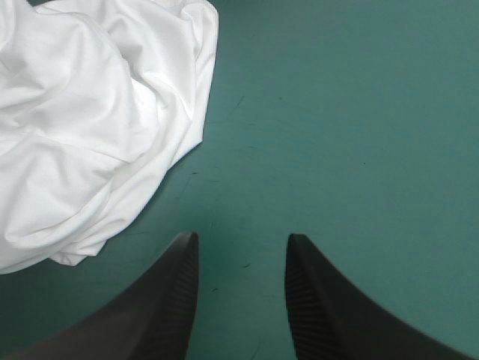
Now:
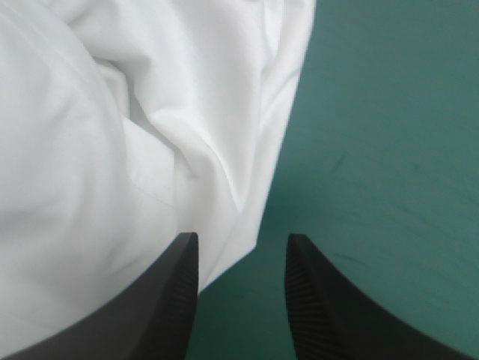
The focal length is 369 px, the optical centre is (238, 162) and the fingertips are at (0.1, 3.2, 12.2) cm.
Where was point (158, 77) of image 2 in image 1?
[145, 54]
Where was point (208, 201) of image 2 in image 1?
[173, 114]
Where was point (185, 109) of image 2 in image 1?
[159, 72]
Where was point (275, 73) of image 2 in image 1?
[202, 54]
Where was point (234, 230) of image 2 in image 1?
[189, 128]
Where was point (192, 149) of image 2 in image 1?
[164, 90]
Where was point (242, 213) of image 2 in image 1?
[192, 120]
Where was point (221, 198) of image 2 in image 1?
[180, 113]
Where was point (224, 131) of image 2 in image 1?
[179, 81]
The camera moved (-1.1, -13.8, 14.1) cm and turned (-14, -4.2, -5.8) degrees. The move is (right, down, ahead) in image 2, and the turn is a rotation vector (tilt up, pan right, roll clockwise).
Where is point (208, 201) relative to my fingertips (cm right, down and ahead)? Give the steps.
Same point in image 1: (173, 114)
Lens distortion: small
With the camera's turn undone = (173, 114) rotated by (14, 4.2, 5.8) degrees = (207, 13)
Shift in y = 13 - 201 = -188 px
Pixels from centre = 13 - 162 = -149 px
Depth = (focal length · move down - pixels from centre · move ahead) / shift = (369 · (-13.8) - (-149) · 14.1) / (-188) = (-5092.2 - (-2100.9)) / (-188) = -2991.3 / (-188) = 15.9 cm
Right of the camera = (x - centre x) · depth / focal length = (208 - 238) · 15.9 / 369 = -1.3 cm
Down from the camera = (y - centre y) · depth / focal length = (201 - 162) · 15.9 / 369 = 1.7 cm
Offset = (right, down, depth) - fingertips = (-1.3, 1.7, 15.9) - (0.1, 3.2, 12.2) = (-1.4, -1.5, 3.7) cm
Would closing now pinch that exact spot? no
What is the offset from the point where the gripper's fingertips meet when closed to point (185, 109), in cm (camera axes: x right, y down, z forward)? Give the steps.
Same point in image 1: (159, 72)
Lens distortion: small
With the camera's turn undone = (159, 72) rotated by (14, 4.2, 5.8) degrees = (196, -37)
Shift in y = -37 - 109 = -146 px
Pixels from centre = -37 - 162 = -199 px
Depth = (focal length · move down - pixels from centre · move ahead) / shift = (369 · (-13.8) - (-199) · 14.1) / (-146) = (-5092.2 - (-2805.9)) / (-146) = -2286.3 / (-146) = 15.7 cm
Right of the camera = (x - centre x) · depth / focal length = (185 - 238) · 15.7 / 369 = -2.3 cm
Down from the camera = (y - centre y) · depth / focal length = (109 - 162) · 15.7 / 369 = -2.3 cm
Offset = (right, down, depth) - fingertips = (-2.3, -2.3, 15.7) - (0.1, 3.2, 12.2) = (-2.4, -5.5, 3.5) cm
Would closing now pinch that exact spot? no
